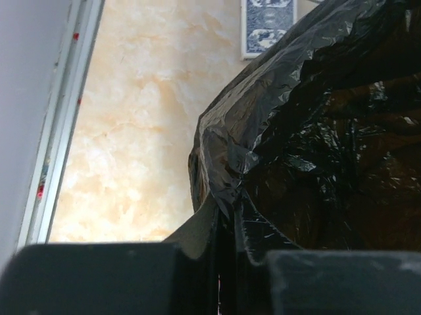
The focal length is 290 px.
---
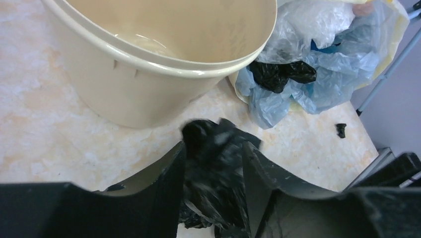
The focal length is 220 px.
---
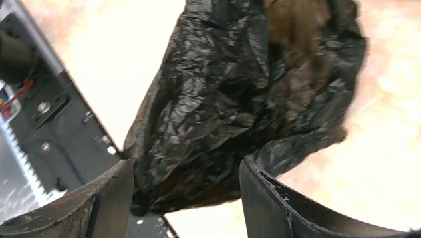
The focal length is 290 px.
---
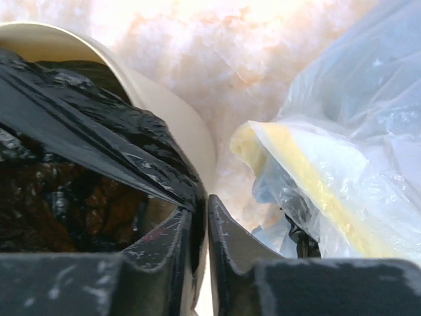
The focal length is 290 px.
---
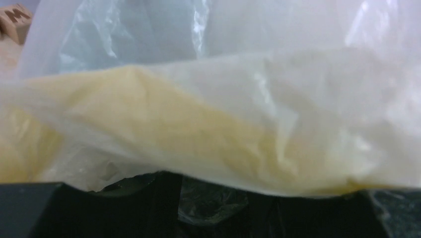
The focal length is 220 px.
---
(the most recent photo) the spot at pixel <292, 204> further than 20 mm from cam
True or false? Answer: true
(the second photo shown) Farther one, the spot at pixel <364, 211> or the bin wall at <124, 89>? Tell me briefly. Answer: The bin wall at <124, 89> is the farther one.
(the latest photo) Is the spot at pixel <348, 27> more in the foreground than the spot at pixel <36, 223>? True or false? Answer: false
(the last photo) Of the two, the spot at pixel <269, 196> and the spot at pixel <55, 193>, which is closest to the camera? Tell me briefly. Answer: The spot at pixel <55, 193> is closer to the camera.
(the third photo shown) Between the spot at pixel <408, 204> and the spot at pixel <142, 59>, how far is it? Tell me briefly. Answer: approx 327 mm
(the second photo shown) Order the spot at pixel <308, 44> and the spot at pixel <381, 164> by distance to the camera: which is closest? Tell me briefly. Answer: The nearer one is the spot at pixel <308, 44>.
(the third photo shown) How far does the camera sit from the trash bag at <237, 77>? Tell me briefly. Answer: I'd estimate 189 mm.
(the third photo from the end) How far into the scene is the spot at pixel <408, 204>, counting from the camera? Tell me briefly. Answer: I'd estimate 268 mm.
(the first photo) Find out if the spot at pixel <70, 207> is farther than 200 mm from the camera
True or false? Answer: true
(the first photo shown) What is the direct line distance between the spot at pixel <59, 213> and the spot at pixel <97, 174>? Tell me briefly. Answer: Straight line: 69 mm.
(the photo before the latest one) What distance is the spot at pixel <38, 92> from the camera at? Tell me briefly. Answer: Estimated at 170 mm.
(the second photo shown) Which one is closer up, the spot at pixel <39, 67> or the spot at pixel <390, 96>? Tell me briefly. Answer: The spot at pixel <39, 67> is the nearer one.
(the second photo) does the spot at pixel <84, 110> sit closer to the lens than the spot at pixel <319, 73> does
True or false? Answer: true
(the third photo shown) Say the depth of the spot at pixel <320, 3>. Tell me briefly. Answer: It's 218 mm away.
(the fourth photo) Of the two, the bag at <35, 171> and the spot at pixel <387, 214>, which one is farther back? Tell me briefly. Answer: That would be the bag at <35, 171>.
